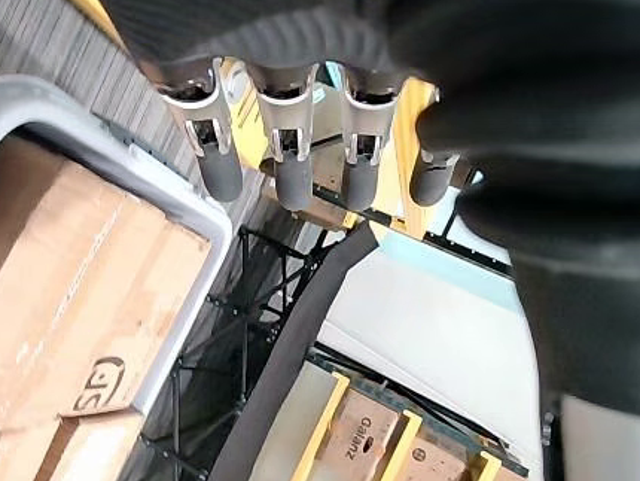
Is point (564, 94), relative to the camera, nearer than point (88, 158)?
Yes

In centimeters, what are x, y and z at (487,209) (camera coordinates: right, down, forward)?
(2.3, -0.4, 6.1)

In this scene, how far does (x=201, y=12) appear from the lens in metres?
0.079

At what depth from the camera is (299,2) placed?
0.073 meters

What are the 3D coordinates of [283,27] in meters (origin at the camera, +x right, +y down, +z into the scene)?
(-0.006, -0.036, 0.080)

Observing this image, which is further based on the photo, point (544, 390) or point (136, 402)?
point (136, 402)

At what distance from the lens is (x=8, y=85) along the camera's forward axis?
334mm

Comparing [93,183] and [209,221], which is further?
[209,221]

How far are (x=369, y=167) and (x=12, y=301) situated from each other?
35.1 centimetres

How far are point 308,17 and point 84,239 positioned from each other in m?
0.398

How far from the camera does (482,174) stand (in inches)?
2.48

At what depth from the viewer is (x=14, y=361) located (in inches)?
15.48

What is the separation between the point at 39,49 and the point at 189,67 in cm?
90.7

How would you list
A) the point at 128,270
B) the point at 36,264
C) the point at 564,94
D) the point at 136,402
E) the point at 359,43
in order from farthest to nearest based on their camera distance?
1. the point at 136,402
2. the point at 128,270
3. the point at 36,264
4. the point at 359,43
5. the point at 564,94

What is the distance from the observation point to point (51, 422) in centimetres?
46.7

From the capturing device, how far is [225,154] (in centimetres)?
15.8

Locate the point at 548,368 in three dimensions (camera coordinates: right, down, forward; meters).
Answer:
(0.030, 0.017, 0.057)

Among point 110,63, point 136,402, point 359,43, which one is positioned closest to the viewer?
point 359,43

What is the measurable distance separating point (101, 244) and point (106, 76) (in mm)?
682

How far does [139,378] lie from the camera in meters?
0.607

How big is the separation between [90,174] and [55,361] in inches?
7.42

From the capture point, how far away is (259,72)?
117 mm

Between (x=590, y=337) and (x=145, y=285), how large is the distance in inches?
21.04
